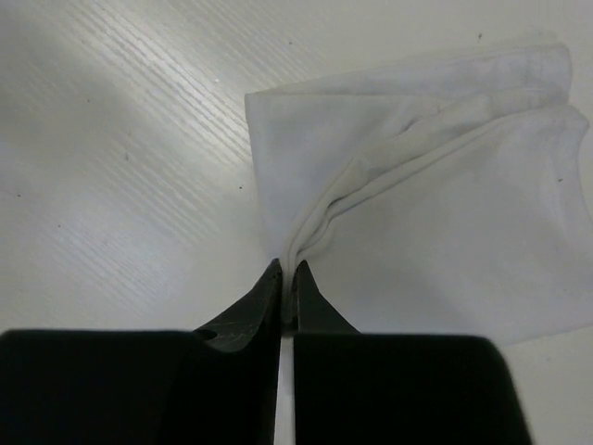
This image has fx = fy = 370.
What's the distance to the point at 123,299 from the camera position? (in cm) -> 21.7
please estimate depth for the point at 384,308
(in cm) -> 22.8
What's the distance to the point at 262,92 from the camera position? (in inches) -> 7.8
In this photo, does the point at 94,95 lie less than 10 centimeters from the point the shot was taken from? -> No
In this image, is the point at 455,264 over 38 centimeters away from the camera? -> No
